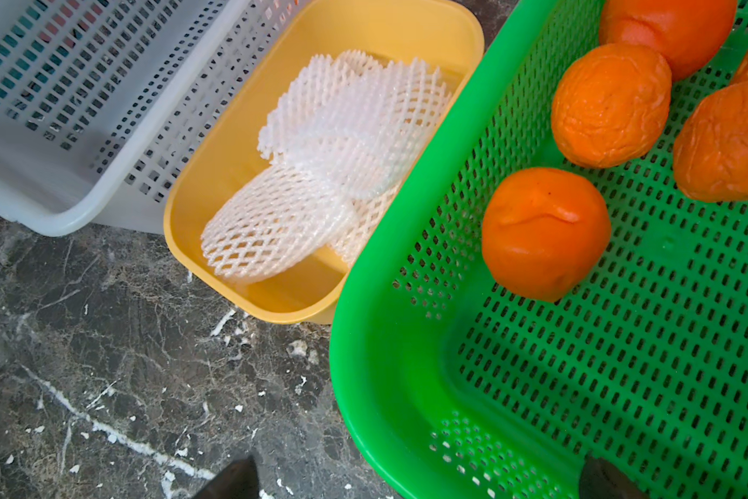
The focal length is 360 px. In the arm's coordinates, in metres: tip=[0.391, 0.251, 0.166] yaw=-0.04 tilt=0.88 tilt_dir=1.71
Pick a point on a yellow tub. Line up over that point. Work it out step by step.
Yellow tub: pixel (390, 9)
Spot straight below the gripper: (447, 460)
Offset right in the image ≈ -0.040 m
Offset up in the image ≈ 0.295 m
Image right, in the arm's axes = (cos(yaw), sin(yaw)) = (cos(-0.04), sin(-0.04)) = (0.999, -0.040)
Image up, in the arm's axes = (-sin(yaw), cos(yaw)) = (0.040, 0.999)
Move = offset right × image right + offset up × image up = -0.040 × (0.999, -0.040) + 0.295 × (0.040, 0.999) = (-0.028, 0.296) m
Target = tip + move = (0.391, 0.251) + (-0.028, 0.296) = (0.363, 0.547) m
Distance to move = √((-0.028)² + 0.296²) = 0.297 m
Lined up before moving (within 0.02 m)? 0.297 ≥ 0.02, so no
